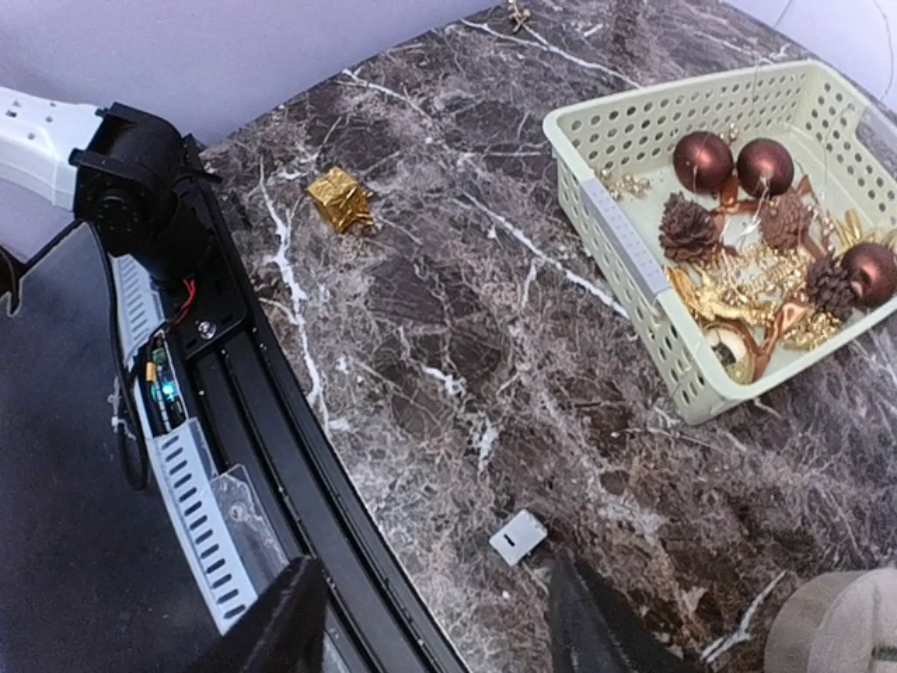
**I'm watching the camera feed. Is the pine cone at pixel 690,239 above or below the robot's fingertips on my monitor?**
above

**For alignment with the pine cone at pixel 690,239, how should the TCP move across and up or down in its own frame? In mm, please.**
right: 165 mm and up: 25 mm

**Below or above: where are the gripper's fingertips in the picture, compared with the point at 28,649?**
above

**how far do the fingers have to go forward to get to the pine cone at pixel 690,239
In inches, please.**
8.6 in

